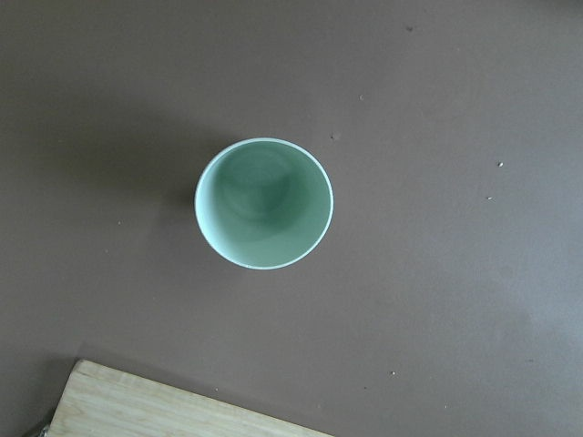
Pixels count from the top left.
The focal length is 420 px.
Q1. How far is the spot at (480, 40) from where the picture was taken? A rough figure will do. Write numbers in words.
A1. Three hundred seven millimetres

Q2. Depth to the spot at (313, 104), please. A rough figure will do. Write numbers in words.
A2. Three hundred two millimetres

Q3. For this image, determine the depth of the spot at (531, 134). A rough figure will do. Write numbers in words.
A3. Three hundred thirty-one millimetres

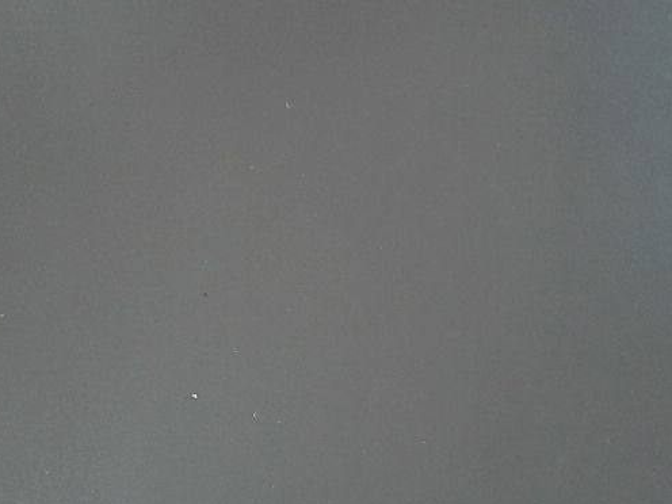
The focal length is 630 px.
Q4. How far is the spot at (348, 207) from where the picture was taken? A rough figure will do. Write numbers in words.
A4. Three hundred sixty-seven millimetres

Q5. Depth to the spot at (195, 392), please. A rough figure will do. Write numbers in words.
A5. Three hundred seventy-seven millimetres

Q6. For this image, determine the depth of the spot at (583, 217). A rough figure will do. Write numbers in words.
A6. Three hundred sixty-one millimetres

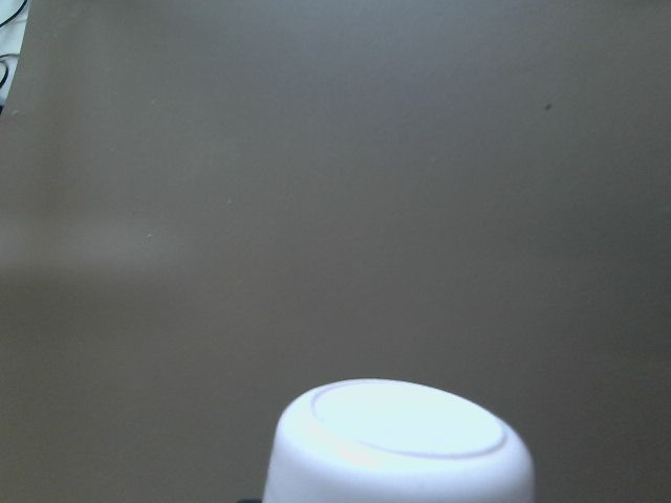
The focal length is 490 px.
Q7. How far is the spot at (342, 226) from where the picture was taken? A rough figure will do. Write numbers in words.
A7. Three hundred twenty millimetres

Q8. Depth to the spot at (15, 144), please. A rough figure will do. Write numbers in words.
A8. Four hundred forty-five millimetres

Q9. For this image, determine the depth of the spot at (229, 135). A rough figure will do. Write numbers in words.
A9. Three hundred sixty-eight millimetres

